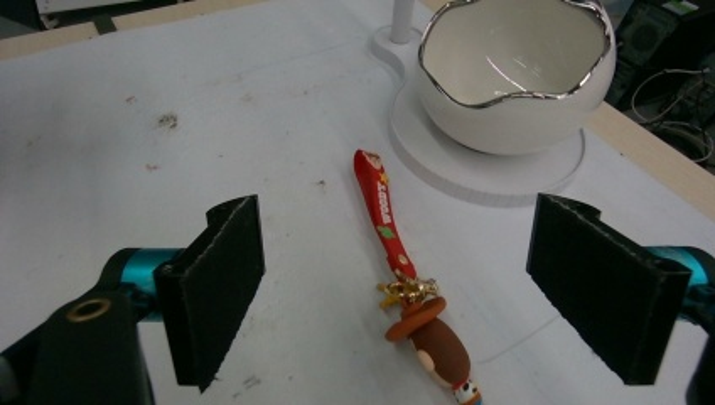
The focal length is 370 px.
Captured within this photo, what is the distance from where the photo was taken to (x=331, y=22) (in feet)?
1.44

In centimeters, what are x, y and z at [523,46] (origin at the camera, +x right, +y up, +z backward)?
(13.5, 12.6, -29.6)

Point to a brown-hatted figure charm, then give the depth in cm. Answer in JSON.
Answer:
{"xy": [439, 348], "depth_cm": 18.8}

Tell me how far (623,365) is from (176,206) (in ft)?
0.89

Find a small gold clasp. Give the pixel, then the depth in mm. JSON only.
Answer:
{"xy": [407, 292], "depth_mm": 210}

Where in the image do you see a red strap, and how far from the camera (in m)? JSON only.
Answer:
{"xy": [381, 218], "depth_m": 0.255}

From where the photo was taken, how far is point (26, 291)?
0.745 ft

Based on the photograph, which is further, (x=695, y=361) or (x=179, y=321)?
(x=695, y=361)

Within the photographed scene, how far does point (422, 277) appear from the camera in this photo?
238 millimetres

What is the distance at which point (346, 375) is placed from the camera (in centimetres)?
20.1

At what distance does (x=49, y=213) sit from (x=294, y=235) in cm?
17.8

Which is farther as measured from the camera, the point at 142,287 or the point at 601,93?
the point at 601,93

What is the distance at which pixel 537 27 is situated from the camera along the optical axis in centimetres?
28.1

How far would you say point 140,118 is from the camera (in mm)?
326

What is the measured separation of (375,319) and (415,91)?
0.21m

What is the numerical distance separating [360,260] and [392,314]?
41 mm

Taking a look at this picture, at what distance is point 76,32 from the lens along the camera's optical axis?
0.44 m

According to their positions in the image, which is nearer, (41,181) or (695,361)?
(695,361)

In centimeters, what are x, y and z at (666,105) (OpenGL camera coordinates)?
(112.2, 35.0, -131.8)

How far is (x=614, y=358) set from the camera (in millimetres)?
73
